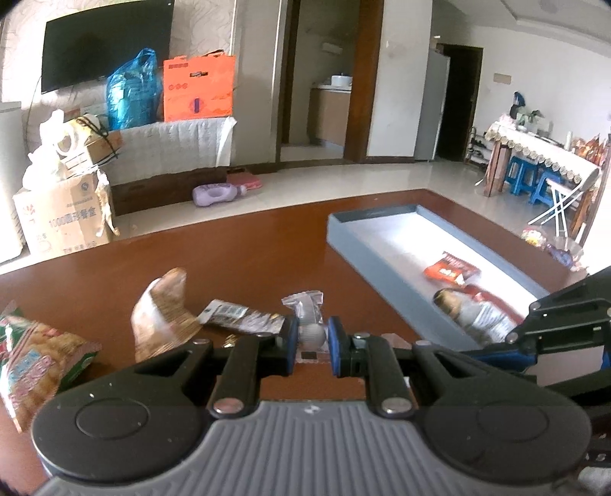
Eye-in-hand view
Now find how far the surface at column 401, row 68 is from the surface at column 500, row 53. Reply in plain English.

It comes to 2.46 m.

Distance of the surface at column 401, row 68 from the lens? Reply in plain English.

About 2.48 m.

is the surface at column 378, row 103 more distant from the lens than the surface at column 138, row 265

Yep.

